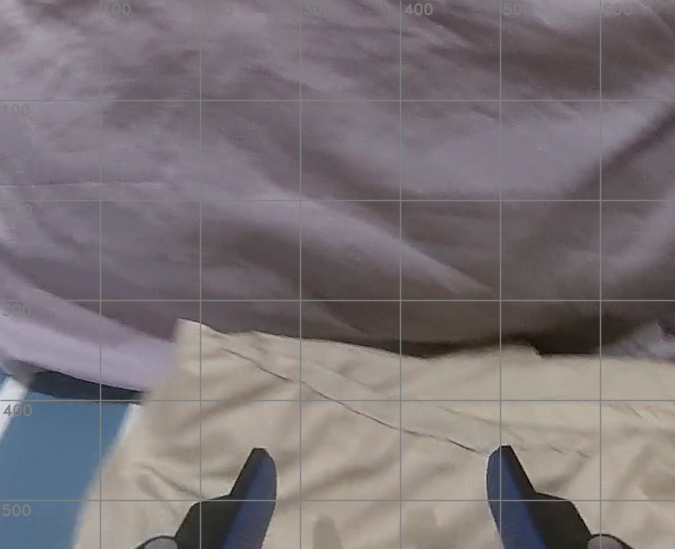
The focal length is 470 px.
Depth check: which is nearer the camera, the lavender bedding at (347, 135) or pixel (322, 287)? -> The lavender bedding at (347, 135) is in front.
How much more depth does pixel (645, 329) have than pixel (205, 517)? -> Estimated 18.4cm.
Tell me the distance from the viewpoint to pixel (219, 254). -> The depth is 23.6cm.
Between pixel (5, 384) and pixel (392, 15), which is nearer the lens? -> Pretty sure it's pixel (392, 15).
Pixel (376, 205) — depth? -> Estimated at 21.4cm.
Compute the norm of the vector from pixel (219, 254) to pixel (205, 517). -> Estimated: 16.6cm.
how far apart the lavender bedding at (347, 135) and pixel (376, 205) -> Around 3.5cm.
